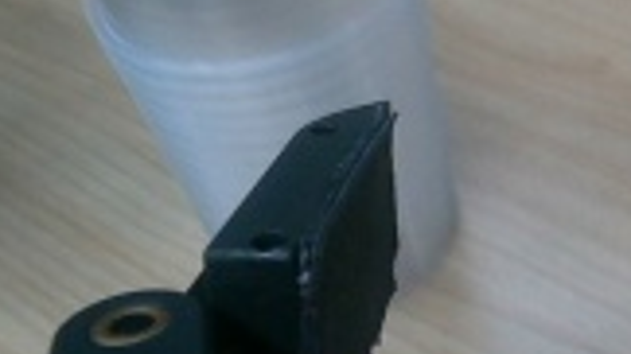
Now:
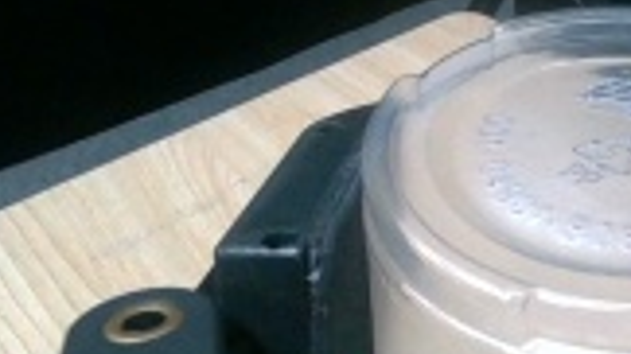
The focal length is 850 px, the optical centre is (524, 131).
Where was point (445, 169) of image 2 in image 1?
out of view
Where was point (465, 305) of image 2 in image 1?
out of view
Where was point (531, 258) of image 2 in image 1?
out of view
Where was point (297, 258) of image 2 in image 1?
on the gripper
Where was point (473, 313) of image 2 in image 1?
out of view
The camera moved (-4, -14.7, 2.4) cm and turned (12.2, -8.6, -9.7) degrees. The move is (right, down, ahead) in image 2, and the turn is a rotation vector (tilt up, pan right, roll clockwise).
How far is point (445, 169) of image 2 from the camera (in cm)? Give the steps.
In image 1: out of view, so can't triangulate
Depth by eye ≈ 8.1 cm
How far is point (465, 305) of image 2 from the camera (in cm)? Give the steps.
In image 1: out of view, so can't triangulate
Depth by eye ≈ 7.0 cm
